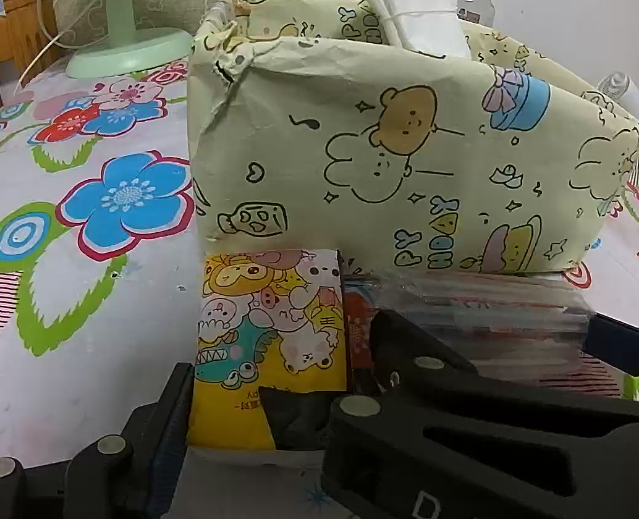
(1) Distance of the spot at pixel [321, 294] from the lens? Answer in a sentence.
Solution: As far as I can tell, the spot at pixel [321, 294] is 12.5 cm from the camera.
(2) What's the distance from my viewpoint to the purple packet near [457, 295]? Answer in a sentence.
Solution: The camera can't see the purple packet from here.
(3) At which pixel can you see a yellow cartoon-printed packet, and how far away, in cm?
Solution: [272, 338], 11.1 cm
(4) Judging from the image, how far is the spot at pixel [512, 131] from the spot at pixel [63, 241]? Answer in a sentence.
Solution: From the spot at pixel [512, 131] to the spot at pixel [63, 241] it is 20.4 cm.
